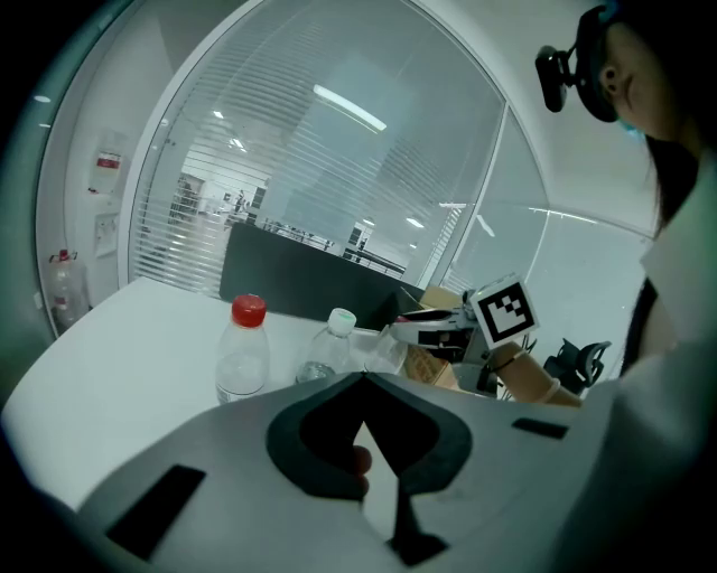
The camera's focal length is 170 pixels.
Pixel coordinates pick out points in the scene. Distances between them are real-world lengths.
[INFO] spatial distance the spot at pixel <280, 187> to the spot at pixel <233, 340>: 494 mm
[INFO] depth order the spot at pixel <384, 224> vs the spot at pixel <513, 332> - farther: the spot at pixel <384, 224>
[INFO] camera-to-spot at pixel <225, 398> distance: 141 mm
